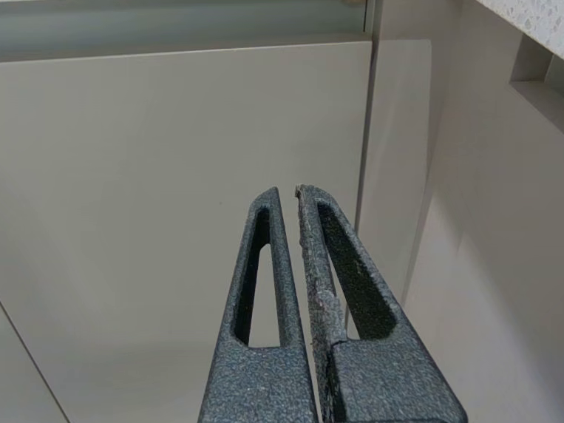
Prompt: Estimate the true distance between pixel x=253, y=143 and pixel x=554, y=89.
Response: 7.3 in

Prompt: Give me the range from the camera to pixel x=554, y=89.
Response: 9.3 in

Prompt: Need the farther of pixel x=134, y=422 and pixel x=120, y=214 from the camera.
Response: pixel x=134, y=422

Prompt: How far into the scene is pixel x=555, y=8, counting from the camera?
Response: 7.0 in

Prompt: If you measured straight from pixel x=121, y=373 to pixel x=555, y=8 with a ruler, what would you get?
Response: 19.3 in

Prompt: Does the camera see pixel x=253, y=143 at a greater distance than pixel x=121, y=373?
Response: no

